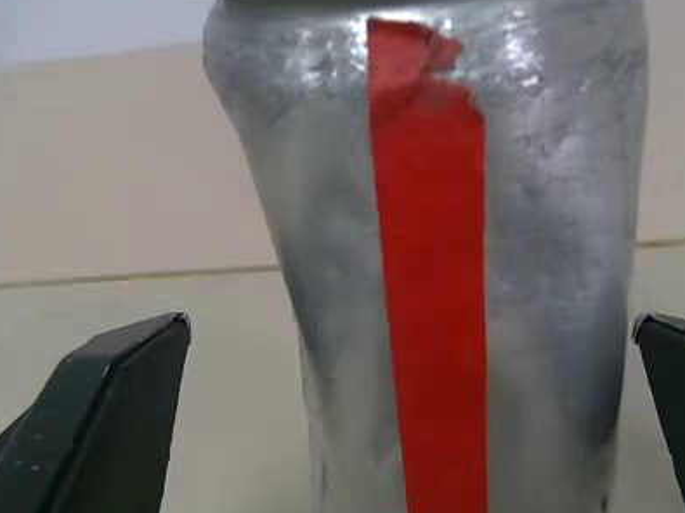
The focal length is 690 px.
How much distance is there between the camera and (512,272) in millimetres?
76

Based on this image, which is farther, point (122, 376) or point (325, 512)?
point (325, 512)

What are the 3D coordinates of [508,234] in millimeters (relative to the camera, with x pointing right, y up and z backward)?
(18, 2, -73)

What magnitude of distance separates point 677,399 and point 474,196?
0.136ft

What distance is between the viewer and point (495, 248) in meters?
0.07

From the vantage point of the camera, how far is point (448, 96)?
67mm

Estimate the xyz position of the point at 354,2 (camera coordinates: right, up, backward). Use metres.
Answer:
(0.001, 0.024, -0.067)

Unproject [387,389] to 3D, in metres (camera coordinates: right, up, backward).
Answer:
(0.006, -0.016, -0.083)

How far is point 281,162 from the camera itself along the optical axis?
0.08 m

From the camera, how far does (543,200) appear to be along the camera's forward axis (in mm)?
73

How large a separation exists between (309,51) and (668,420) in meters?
0.07

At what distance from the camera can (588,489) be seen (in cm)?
9.7

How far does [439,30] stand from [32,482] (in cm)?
5.6

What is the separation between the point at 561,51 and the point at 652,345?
46mm

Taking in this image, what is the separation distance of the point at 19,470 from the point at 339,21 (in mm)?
52

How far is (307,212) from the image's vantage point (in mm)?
77

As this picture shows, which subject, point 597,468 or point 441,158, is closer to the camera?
point 441,158

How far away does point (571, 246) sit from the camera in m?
0.08

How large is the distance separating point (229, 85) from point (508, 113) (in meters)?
0.03

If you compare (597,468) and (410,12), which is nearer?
(410,12)

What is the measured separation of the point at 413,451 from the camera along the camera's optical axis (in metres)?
0.09
